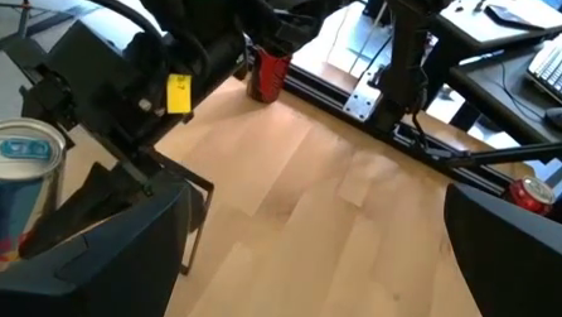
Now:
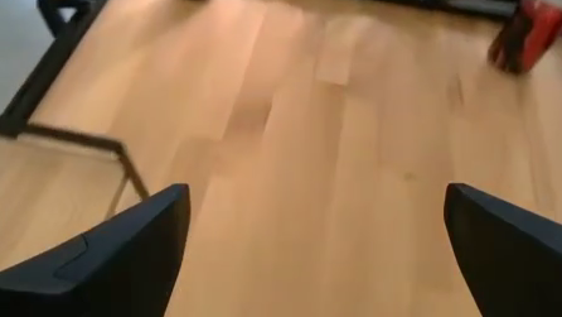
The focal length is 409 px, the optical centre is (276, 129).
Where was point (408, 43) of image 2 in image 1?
[415, 191]
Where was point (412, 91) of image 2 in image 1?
[411, 229]
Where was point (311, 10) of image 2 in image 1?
[345, 140]
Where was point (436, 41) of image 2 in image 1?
[438, 195]
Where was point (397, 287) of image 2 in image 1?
out of view
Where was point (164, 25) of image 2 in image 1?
[230, 113]
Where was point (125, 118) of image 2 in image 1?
hidden
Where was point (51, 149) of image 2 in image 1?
hidden
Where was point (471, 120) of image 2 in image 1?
[453, 269]
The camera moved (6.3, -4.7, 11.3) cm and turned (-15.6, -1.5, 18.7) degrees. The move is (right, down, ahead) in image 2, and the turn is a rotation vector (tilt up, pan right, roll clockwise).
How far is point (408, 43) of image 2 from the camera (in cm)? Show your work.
In image 1: (415, 191)
Lens distortion: small
Corrected for the turn = (415, 191) rotated by (15.6, 1.5, -18.7) degrees = (423, 30)
Shift in x = 423 - 408 = 15 px
Pixels from centre = 423 - 276 = 147 px
Depth = (focal length * move right - pixels from centre * move ahead) / shift = (409 * 6.3 - 147 * 11.3) / 15 = (2576.7 - 1661.1) / 15 = 915.6 / 15 = 61.0 cm
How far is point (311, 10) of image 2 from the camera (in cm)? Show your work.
In image 1: (345, 140)
Lens distortion: small
Corrected for the turn = (345, 140) rotated by (15.6, 1.5, -18.7) degrees = (340, 2)
Shift in x = 340 - 311 = 29 px
Pixels from centre = 340 - 276 = 64 px
Depth = (focal length * move right - pixels from centre * move ahead) / shift = (409 * 6.3 - 64 * 11.3) / 29 = (2576.7 - 723.2) / 29 = 1853.5 / 29 = 63.9 cm
